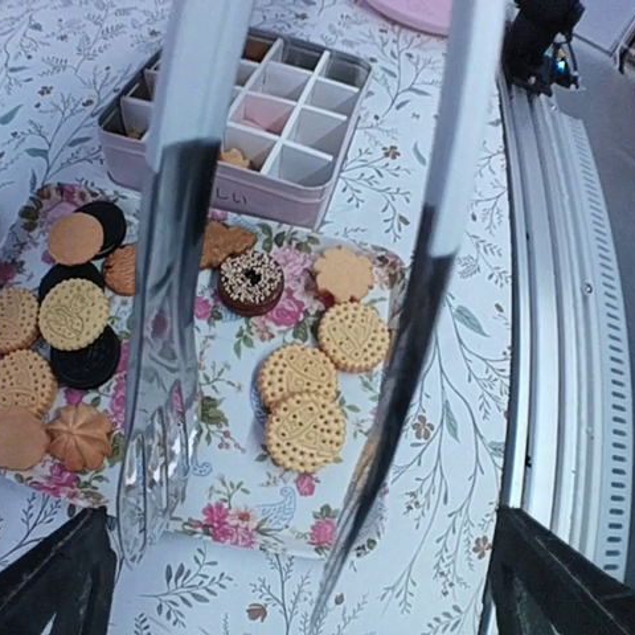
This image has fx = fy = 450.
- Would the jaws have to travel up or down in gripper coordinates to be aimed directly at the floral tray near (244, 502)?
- It's down.
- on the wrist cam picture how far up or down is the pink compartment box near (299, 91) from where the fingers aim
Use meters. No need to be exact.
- Moving 0.10m up aligns it.
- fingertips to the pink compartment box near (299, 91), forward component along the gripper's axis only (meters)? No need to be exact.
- Approx. 0.33m.
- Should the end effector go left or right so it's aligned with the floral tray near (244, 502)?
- The answer is left.
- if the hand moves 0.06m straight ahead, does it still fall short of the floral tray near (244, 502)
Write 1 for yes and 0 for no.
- 1
